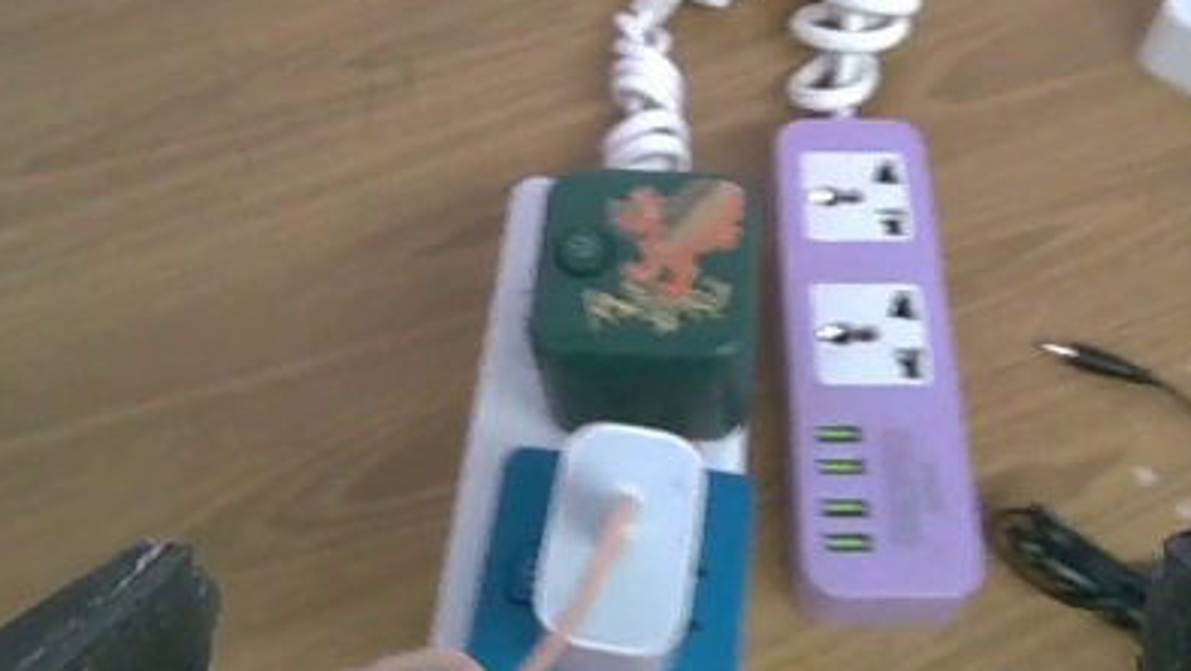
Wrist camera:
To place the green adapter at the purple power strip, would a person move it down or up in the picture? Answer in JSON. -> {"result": "down"}
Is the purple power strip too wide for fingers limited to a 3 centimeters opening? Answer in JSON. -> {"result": true}
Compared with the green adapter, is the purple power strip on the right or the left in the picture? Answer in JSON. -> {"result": "right"}
